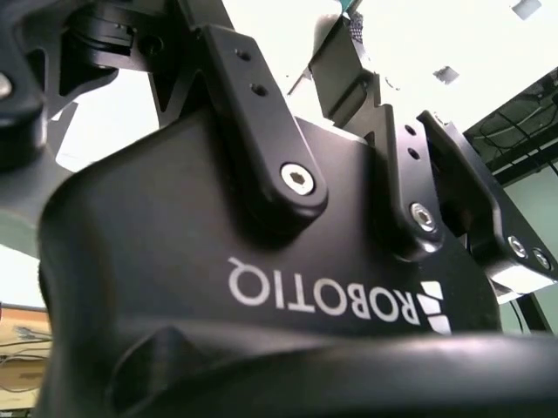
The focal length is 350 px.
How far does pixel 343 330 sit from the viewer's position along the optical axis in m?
0.069

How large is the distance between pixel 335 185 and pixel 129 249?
5.4cm

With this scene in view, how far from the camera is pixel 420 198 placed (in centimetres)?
9.4

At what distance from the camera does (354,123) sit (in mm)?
131

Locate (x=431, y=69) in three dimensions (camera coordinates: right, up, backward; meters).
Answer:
(0.070, 0.063, -0.156)

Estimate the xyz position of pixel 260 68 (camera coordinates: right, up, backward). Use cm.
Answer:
(-0.4, 3.8, -9.4)

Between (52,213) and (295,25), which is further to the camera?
(295,25)

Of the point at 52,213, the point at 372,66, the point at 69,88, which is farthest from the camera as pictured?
the point at 372,66

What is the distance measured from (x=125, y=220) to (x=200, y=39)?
60 mm

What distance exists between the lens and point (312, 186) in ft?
0.253

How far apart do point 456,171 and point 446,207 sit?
0.014m

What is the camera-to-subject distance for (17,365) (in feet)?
4.261

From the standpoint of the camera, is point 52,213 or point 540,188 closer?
point 52,213

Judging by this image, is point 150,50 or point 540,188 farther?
point 540,188

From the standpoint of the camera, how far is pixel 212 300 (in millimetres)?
61

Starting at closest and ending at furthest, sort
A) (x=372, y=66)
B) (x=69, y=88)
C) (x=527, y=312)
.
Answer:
1. (x=69, y=88)
2. (x=372, y=66)
3. (x=527, y=312)

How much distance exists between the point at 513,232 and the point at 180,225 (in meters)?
0.108

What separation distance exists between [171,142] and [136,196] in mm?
17

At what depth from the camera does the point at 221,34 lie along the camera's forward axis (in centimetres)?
9.5

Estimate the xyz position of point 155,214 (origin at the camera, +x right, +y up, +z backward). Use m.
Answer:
(-0.023, -0.001, -0.065)

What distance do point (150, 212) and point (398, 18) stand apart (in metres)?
0.130

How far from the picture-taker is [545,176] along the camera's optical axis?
1.237m

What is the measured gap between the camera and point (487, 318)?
91 millimetres
